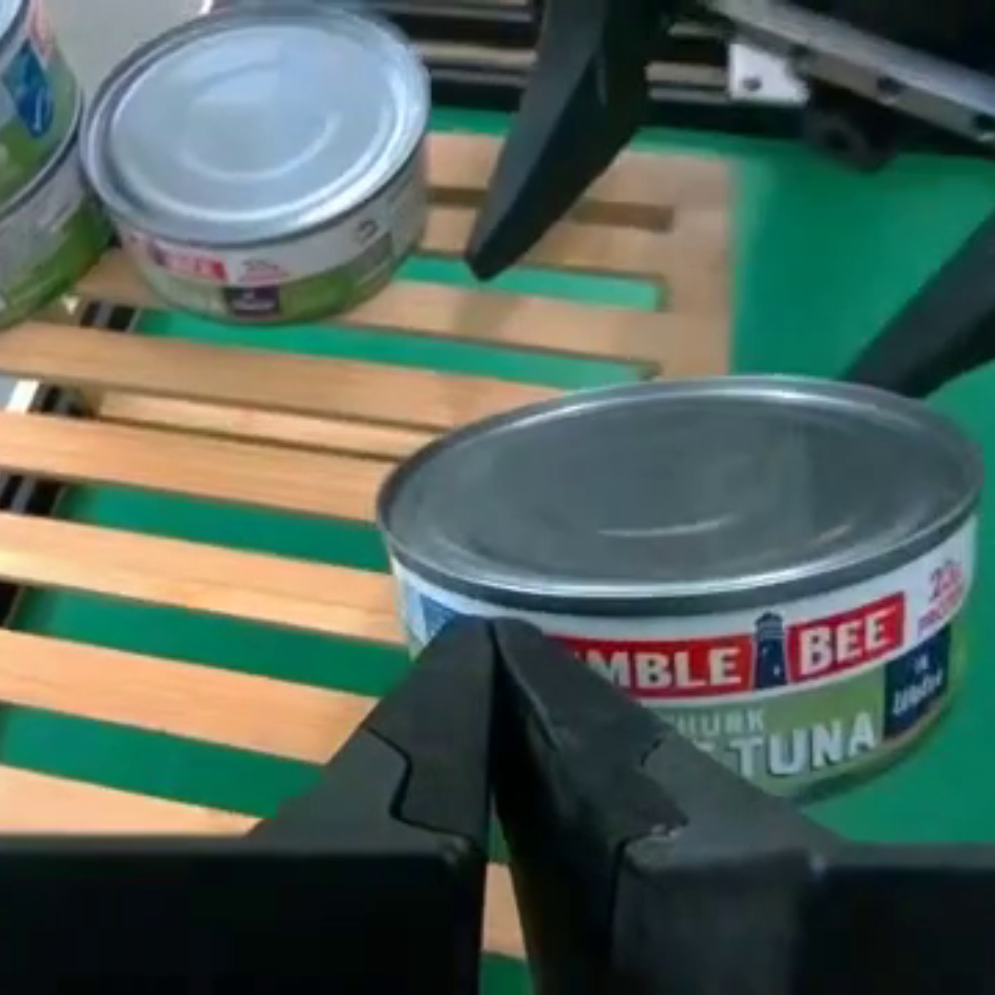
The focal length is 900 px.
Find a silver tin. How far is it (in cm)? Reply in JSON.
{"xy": [725, 493], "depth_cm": 12.7}
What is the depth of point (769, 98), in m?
0.472
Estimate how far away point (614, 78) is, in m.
0.206
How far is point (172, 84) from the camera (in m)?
0.200
